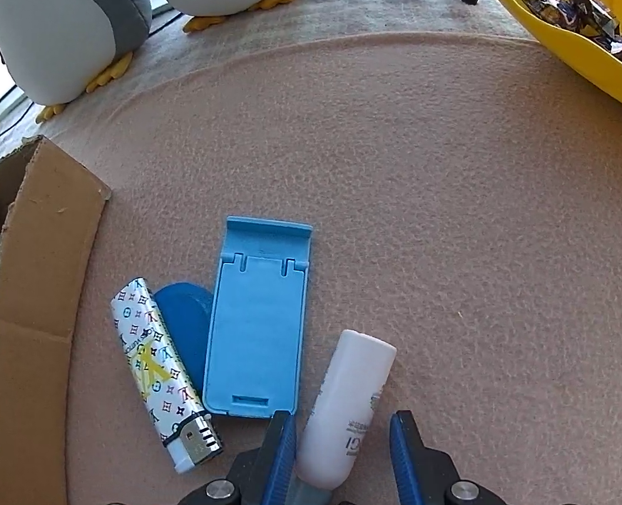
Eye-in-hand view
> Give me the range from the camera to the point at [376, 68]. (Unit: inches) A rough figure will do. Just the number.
8
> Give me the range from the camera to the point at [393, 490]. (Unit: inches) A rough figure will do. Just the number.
4
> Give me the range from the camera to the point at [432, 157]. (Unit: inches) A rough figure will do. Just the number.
6
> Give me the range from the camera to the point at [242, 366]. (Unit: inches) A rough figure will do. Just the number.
5
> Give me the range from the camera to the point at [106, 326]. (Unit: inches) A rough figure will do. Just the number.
7
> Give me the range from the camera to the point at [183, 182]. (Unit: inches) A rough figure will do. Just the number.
8
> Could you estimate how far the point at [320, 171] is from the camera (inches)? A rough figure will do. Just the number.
7
